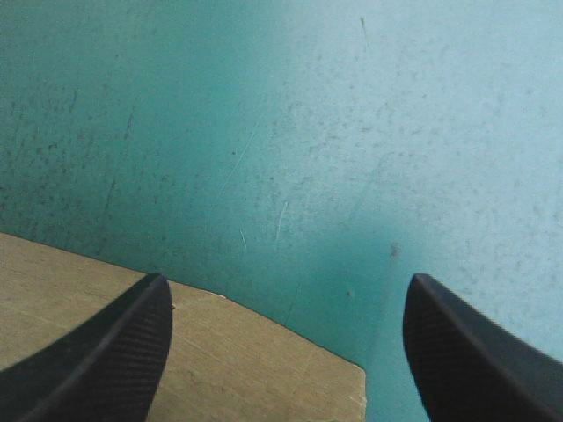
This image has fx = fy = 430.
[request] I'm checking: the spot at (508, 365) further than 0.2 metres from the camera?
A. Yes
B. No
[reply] B. No
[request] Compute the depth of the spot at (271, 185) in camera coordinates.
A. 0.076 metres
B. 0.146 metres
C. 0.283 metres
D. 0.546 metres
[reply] C. 0.283 metres
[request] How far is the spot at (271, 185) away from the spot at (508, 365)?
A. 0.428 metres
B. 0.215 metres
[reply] B. 0.215 metres
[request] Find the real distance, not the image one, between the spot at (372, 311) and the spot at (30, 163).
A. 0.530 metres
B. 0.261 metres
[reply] B. 0.261 metres
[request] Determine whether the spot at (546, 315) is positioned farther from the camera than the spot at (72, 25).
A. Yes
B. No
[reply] B. No
